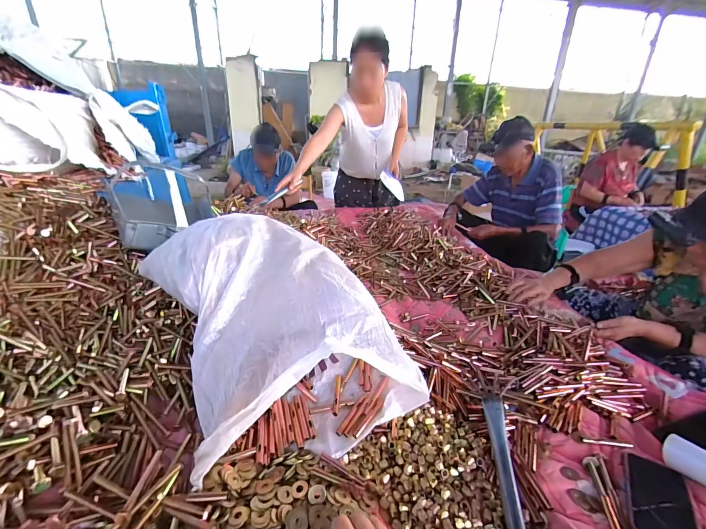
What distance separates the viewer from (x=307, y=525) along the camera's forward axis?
43.5 centimetres

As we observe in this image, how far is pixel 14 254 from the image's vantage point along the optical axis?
84.5 cm

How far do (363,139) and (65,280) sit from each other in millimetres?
1204

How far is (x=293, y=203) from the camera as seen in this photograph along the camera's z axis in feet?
6.64

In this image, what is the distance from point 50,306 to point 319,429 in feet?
2.41

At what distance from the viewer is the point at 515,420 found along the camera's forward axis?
610 millimetres

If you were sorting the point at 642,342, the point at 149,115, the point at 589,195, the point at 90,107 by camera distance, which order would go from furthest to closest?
the point at 589,195, the point at 149,115, the point at 90,107, the point at 642,342

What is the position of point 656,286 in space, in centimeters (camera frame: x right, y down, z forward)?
(88.8, 6.4, 94.4)

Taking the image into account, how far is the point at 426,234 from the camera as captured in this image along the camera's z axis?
1399 millimetres

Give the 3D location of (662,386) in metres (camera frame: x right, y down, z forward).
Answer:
(0.657, 0.260, 0.685)

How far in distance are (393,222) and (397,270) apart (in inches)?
16.90

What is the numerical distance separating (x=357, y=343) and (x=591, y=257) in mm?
845

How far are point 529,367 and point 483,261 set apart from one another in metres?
0.53

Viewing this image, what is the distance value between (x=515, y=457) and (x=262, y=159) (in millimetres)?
1876

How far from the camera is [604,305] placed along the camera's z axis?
3.431 feet

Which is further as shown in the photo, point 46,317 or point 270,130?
point 270,130

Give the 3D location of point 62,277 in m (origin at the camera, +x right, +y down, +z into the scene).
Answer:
(-0.762, 0.033, 0.848)

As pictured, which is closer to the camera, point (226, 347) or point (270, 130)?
point (226, 347)

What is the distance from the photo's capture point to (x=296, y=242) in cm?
77.3

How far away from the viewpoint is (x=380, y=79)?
1292 mm

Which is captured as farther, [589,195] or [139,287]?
[589,195]

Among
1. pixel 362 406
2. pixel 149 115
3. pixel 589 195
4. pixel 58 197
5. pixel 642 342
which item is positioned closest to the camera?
pixel 362 406

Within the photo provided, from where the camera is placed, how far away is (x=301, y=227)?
4.177ft
